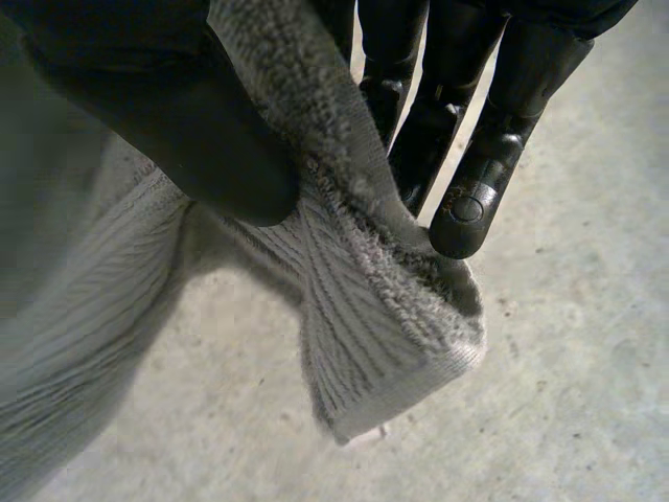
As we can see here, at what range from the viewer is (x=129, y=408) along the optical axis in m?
0.505
